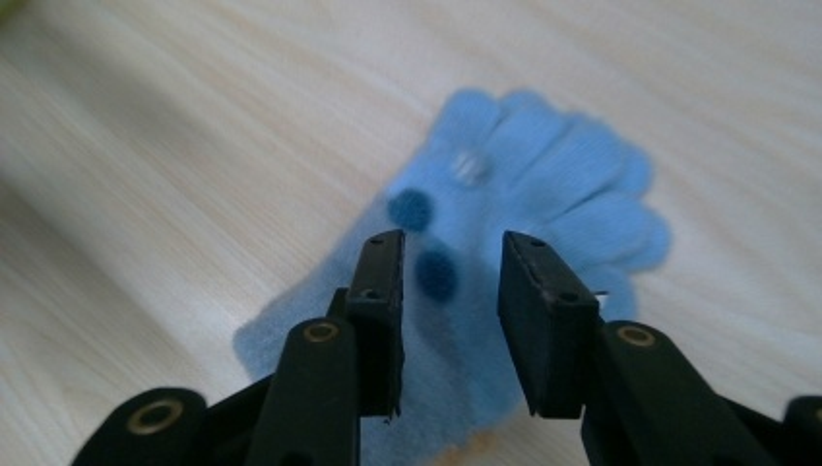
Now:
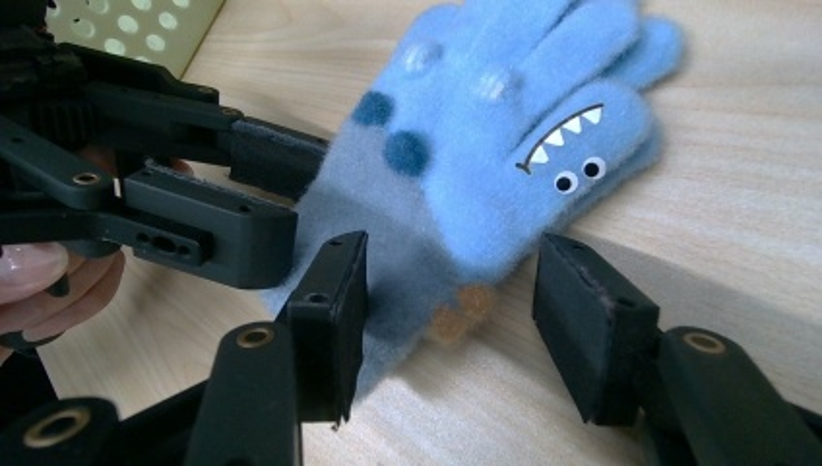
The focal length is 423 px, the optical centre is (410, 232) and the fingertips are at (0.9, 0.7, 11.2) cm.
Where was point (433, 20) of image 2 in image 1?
[471, 113]
